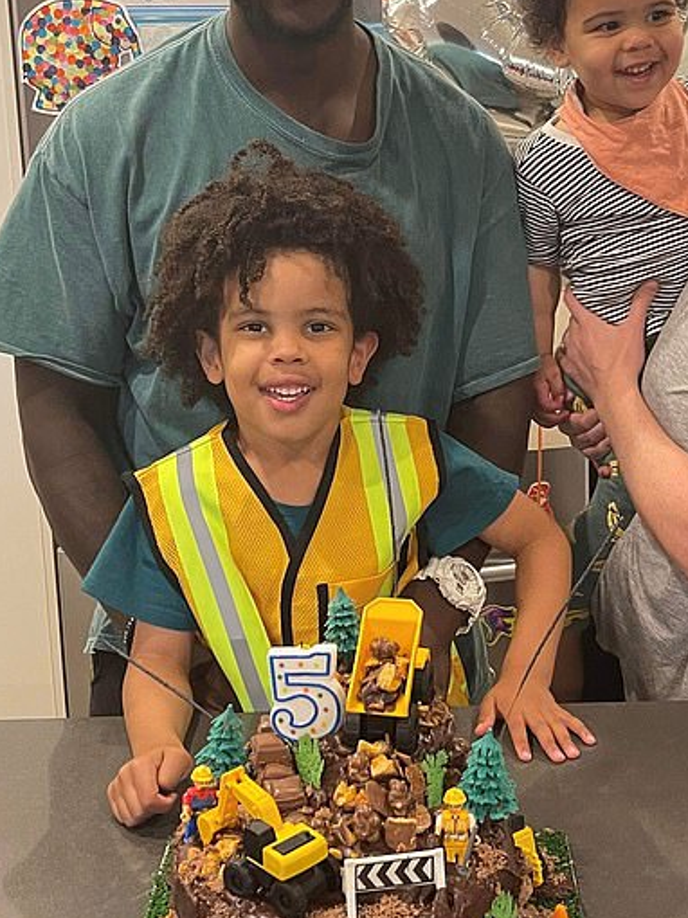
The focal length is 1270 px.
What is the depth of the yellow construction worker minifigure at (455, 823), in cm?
88.9
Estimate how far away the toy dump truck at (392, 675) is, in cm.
97.3
